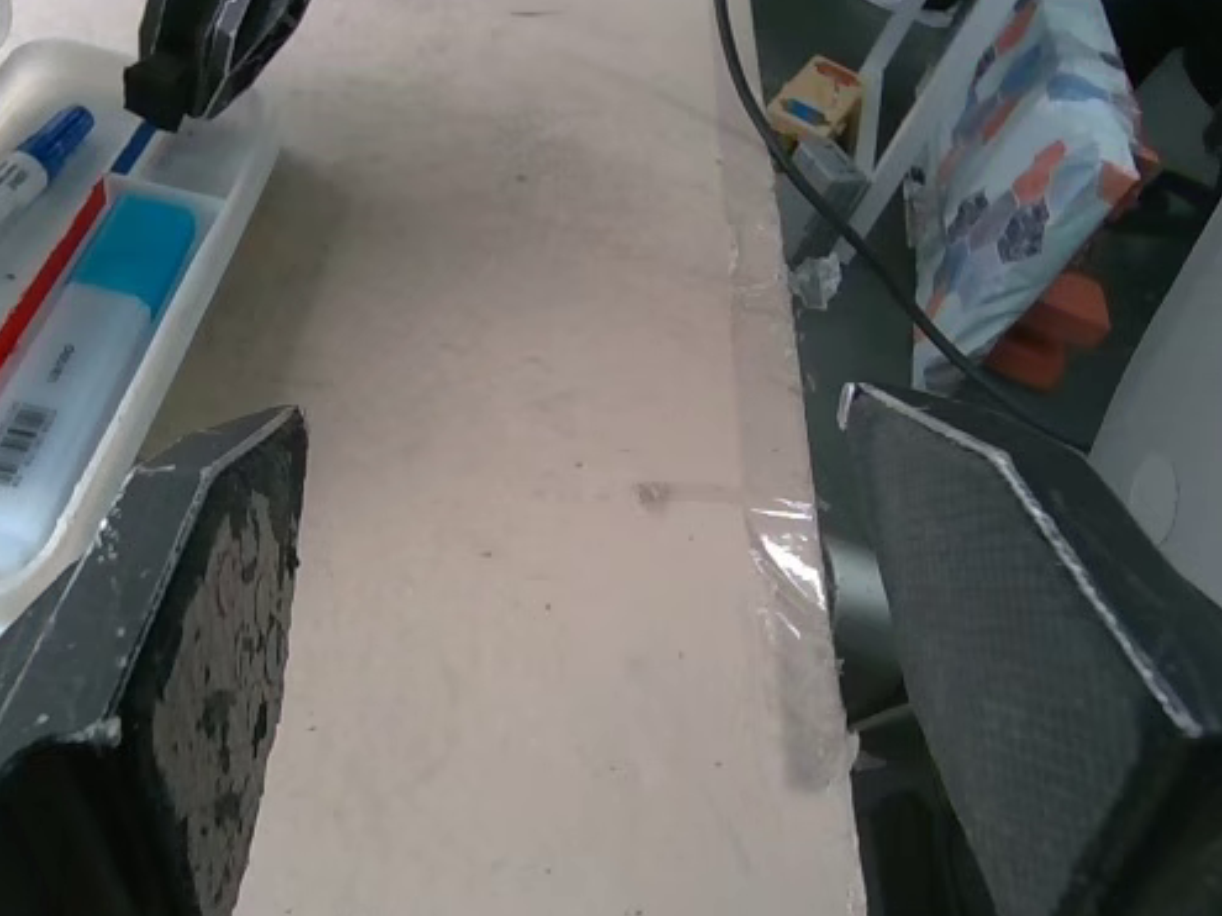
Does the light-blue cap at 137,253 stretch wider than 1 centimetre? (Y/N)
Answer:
Y
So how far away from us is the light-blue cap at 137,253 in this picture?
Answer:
0.264 metres
